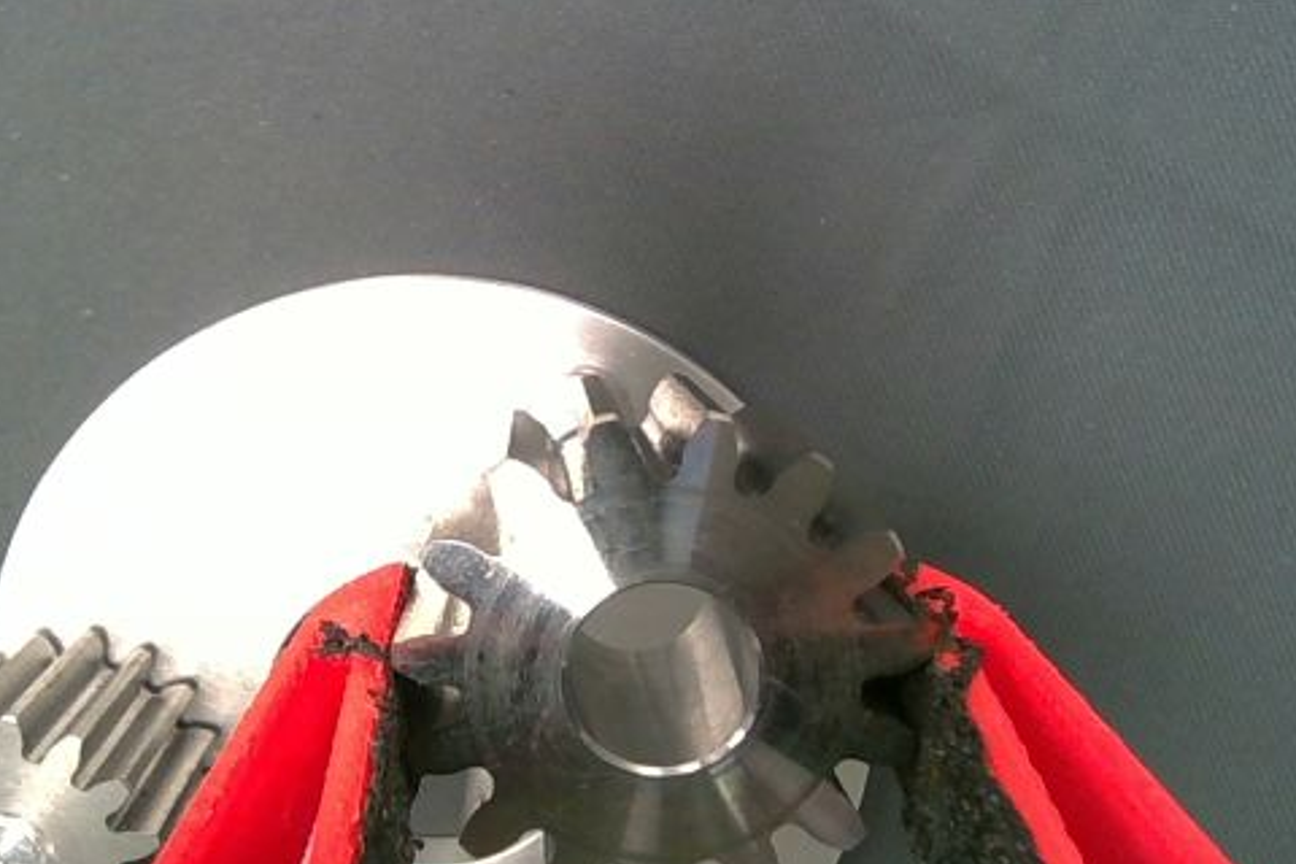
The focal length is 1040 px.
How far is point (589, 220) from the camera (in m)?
0.15
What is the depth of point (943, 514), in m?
0.16
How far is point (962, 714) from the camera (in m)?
0.07
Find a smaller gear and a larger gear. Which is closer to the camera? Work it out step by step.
Smaller gear: pixel (14, 808), depth ≈ 13.0 cm
Larger gear: pixel (716, 724), depth ≈ 7.7 cm
Comparison: 7.7 < 13.0
Answer: larger gear
